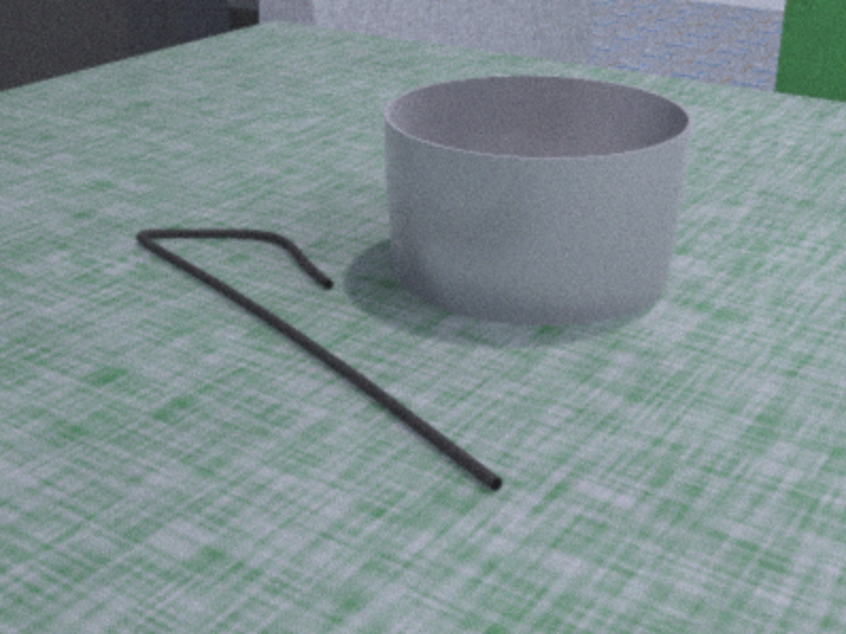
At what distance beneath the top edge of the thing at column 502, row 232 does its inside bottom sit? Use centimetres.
~5.0 cm.
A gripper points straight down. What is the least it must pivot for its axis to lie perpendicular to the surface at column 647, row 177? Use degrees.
~89°.
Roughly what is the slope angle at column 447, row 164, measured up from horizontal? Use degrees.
~90°.
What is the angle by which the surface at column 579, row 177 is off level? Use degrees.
~89°.
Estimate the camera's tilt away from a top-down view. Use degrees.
~65°.
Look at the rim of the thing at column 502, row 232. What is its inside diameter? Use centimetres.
~9.8 cm.
